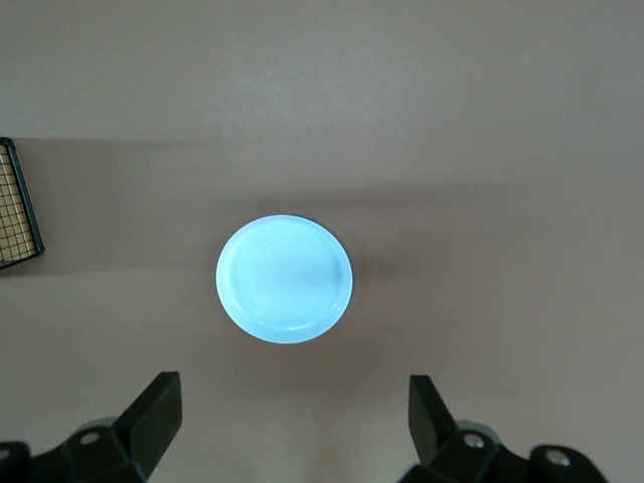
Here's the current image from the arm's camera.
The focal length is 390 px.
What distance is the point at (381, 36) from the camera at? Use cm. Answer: about 47.0 centimetres
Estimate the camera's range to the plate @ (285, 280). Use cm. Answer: about 55.0 centimetres
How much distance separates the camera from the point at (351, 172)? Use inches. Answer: about 20.1 inches
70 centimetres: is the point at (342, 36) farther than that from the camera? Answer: no
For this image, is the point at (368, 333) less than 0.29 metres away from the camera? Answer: no
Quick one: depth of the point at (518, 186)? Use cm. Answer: about 51.6 centimetres
